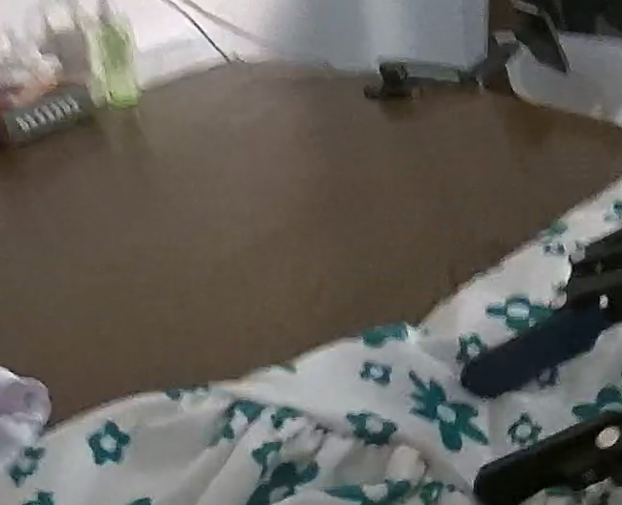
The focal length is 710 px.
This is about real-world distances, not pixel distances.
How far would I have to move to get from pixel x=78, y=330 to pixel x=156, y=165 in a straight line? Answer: Around 226 millimetres.
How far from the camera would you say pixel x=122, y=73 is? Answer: Maybe 707 millimetres.
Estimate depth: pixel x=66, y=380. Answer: It's 302 millimetres away.
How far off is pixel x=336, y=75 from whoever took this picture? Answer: Pixel x=336, y=75 sits about 751 millimetres away.
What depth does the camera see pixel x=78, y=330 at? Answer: Its depth is about 339 millimetres.
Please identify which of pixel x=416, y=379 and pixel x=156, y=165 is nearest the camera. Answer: That would be pixel x=416, y=379.
